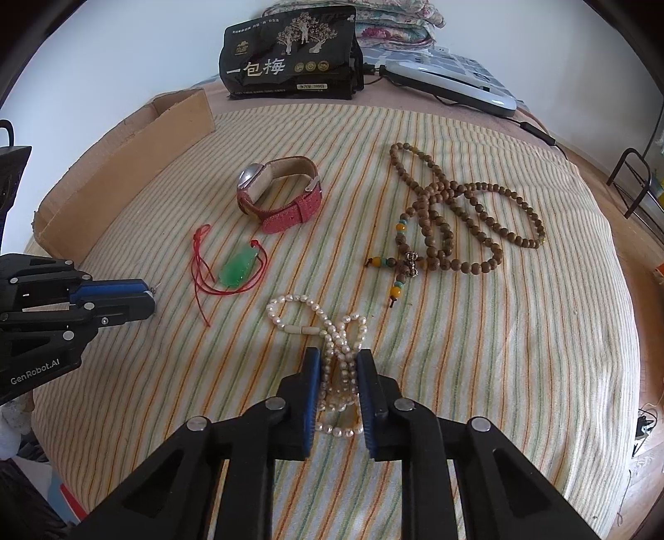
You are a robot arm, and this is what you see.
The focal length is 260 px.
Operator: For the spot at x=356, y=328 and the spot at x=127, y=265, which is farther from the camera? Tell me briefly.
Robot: That would be the spot at x=127, y=265.
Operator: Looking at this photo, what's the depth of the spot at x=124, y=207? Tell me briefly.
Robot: About 19.5 cm.
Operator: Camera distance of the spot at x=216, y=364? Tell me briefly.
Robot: It's 12.1 cm away.
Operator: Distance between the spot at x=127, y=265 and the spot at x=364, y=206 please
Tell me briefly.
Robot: Close to 19.3 cm.
